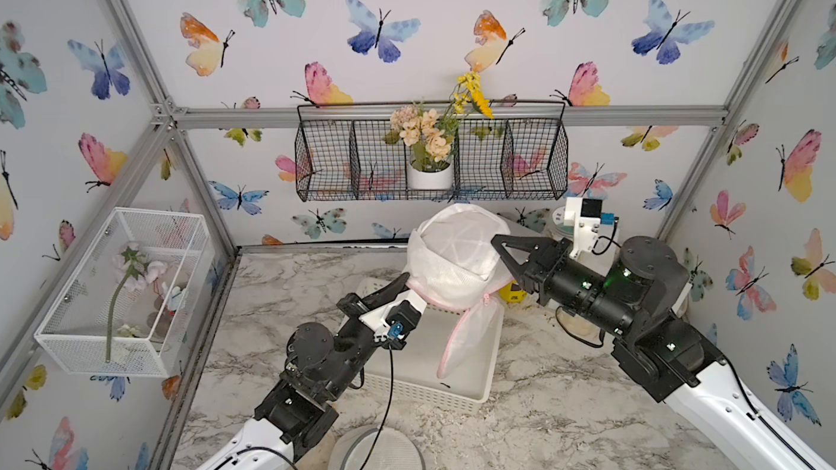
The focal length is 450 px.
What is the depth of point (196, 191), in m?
1.081
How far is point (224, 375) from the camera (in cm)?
99.4
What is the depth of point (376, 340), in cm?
61.1
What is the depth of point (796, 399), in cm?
80.6
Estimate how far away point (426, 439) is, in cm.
90.1
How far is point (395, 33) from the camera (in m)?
0.860
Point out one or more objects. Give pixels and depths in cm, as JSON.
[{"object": "pink artificial rose", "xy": [134, 271], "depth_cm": 75.7}, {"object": "white pot with flowers", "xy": [425, 135], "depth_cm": 82.5}]
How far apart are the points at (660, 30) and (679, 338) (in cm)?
67.8
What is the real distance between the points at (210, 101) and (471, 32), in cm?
55.5
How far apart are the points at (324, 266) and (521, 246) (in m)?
0.720
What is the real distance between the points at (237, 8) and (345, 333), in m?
0.651
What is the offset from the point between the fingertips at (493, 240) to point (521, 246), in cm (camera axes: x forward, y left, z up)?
-1.5, -3.6, -1.0
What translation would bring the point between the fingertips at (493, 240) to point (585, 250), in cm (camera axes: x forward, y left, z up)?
-3.3, -11.4, -1.8
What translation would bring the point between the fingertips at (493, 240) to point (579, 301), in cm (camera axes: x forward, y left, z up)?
-7.2, -9.3, -8.2
